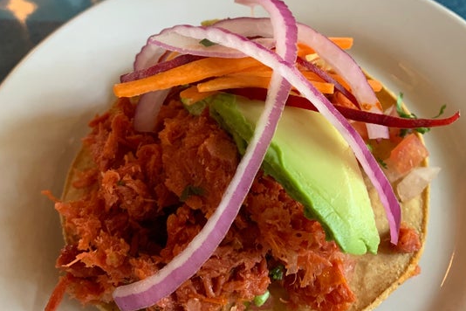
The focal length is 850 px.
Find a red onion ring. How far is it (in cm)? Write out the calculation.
Pixel: (306, 93)
Endpoints: (181, 24), (400, 211)
Size in pixels = sqrt((400 - 181)**2 + (211 - 24)**2) = 288 px
Real size ~ 10.0 cm
Distance from the camera = focal length * real size / size in pixels = 850 * 10.0 / 288 = 29.5 cm
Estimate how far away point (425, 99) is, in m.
0.37
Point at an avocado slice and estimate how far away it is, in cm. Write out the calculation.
Pixel: (308, 167)
Endpoints: (217, 93), (378, 237)
Size in pixels = sqrt((378 - 217)**2 + (237 - 93)**2) = 216 px
Real size ~ 7.1 cm
Distance from the camera = focal length * real size / size in pixels = 850 * 7.1 / 216 = 27.9 cm
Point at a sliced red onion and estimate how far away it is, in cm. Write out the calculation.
Pixel: (238, 180)
Endpoints: (154, 303), (293, 17)
Size in pixels = sqrt((293 - 154)**2 + (303 - 17)**2) = 318 px
Real size ~ 10.5 cm
Distance from the camera = focal length * real size / size in pixels = 850 * 10.5 / 318 = 28.1 cm
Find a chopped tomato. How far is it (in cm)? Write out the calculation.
Pixel: (407, 155)
Endpoints: (394, 169), (421, 140)
Size in pixels = sqrt((421 - 394)**2 + (169 - 140)**2) = 40 px
Real size ~ 1.6 cm
Distance from the camera = focal length * real size / size in pixels = 850 * 1.6 / 40 = 34.0 cm
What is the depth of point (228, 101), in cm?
29.7
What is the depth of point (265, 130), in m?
0.28
